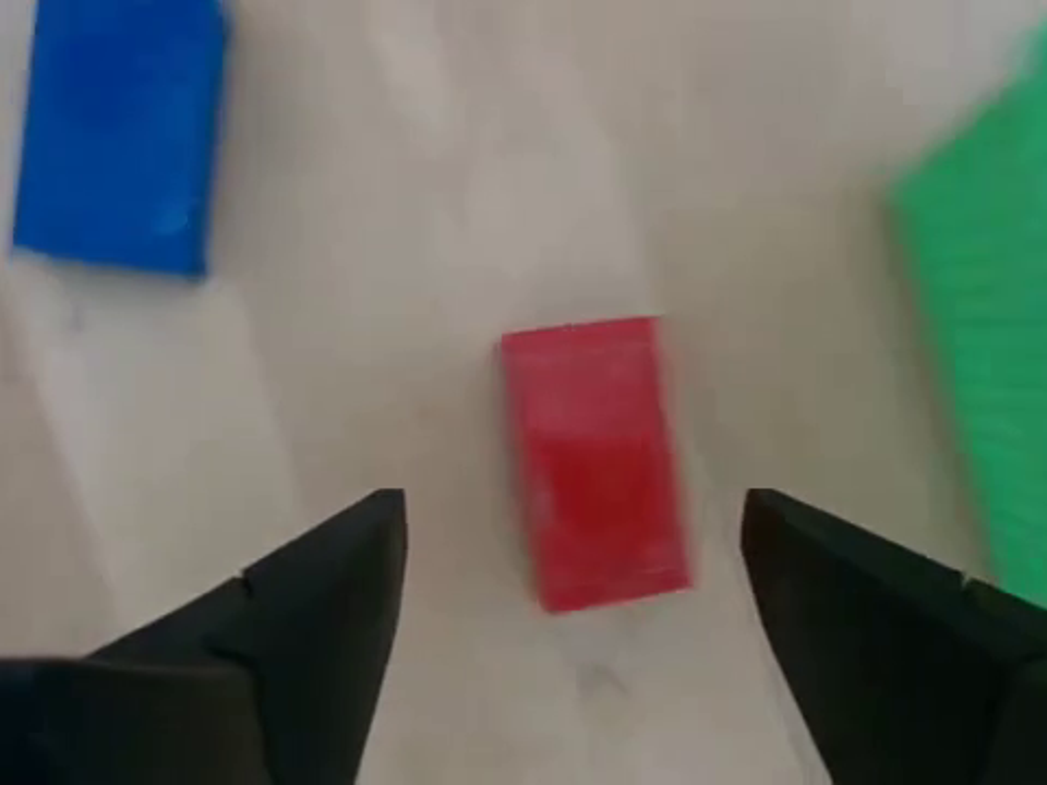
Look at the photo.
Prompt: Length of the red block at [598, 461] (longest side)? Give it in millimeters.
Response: 62 millimeters.

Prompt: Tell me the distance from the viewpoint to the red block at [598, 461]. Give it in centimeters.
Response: 15.3 centimeters.

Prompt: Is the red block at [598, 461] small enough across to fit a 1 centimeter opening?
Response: No.

